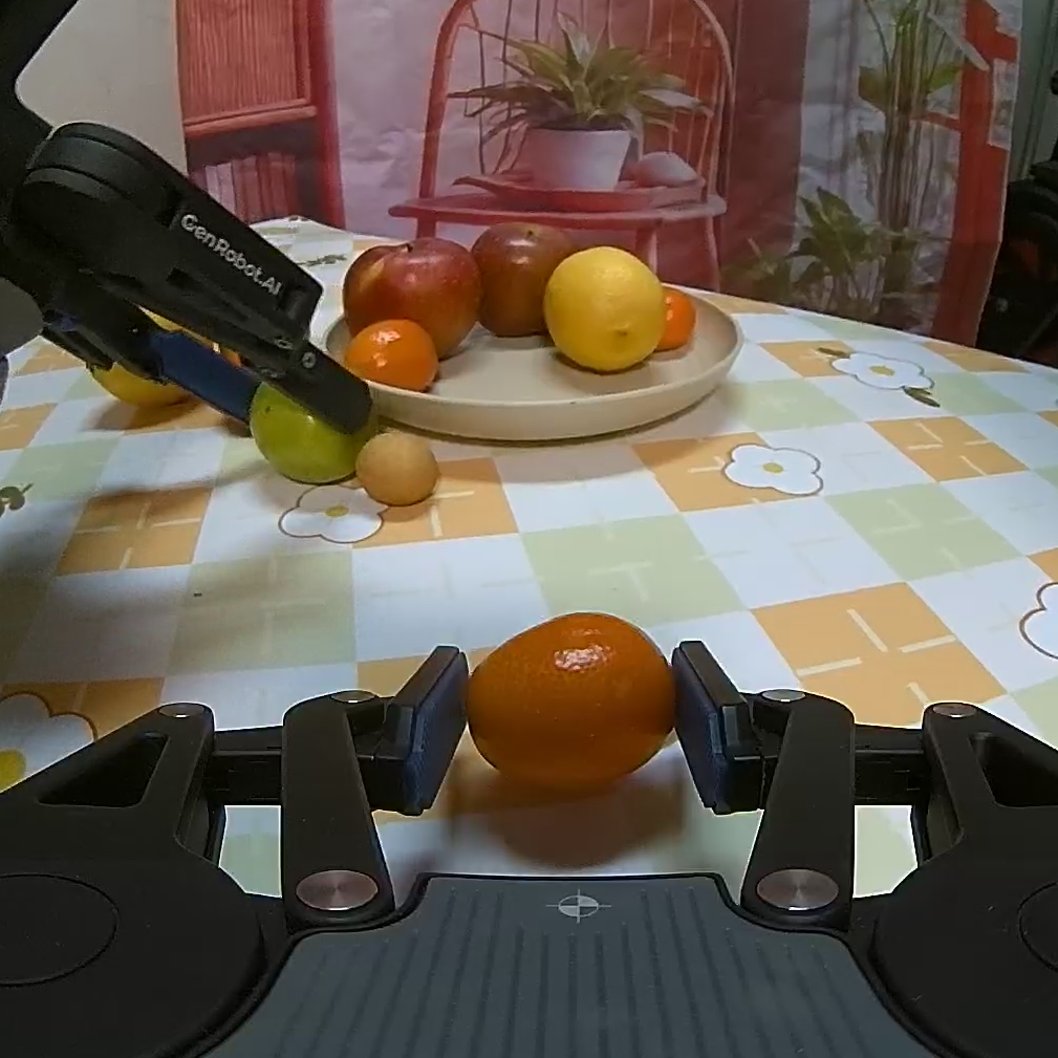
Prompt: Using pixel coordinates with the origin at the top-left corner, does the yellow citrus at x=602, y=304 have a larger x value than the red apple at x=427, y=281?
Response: yes

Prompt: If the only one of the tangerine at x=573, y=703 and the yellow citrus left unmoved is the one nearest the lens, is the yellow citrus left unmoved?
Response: no

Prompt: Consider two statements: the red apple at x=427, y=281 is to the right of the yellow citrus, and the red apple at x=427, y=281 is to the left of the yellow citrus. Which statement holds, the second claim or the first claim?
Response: the second claim

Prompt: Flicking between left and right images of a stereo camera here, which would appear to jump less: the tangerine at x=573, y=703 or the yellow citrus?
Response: the yellow citrus

